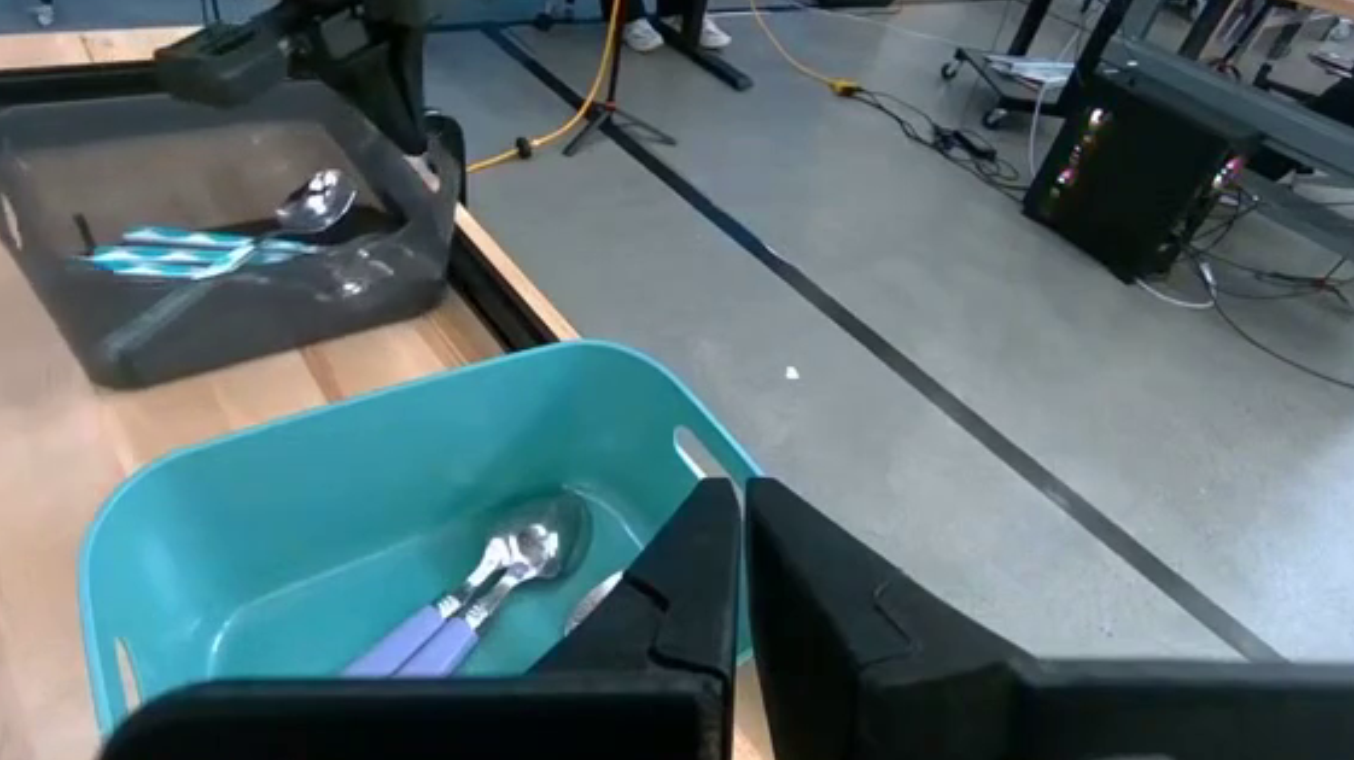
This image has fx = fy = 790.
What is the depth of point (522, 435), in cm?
33.4
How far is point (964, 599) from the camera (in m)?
1.437
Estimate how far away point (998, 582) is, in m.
1.478
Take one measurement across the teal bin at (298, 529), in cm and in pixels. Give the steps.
Real span ≈ 20.8 cm
Edges: (85, 632), (741, 450)
Span in the image = √((741 − 85)² + (632 − 450)²) = 681 px
